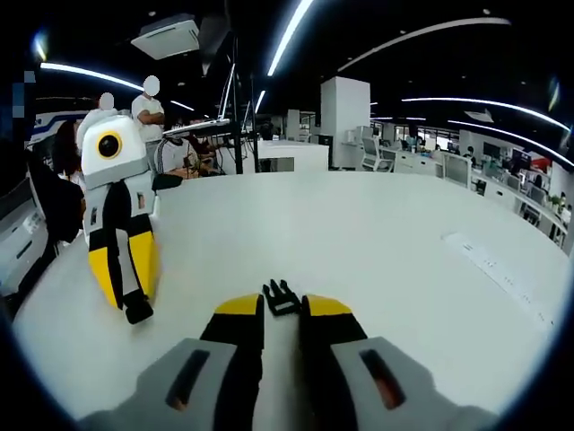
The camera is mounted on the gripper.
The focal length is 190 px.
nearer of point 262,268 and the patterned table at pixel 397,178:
Not in view
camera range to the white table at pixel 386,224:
9.4 in
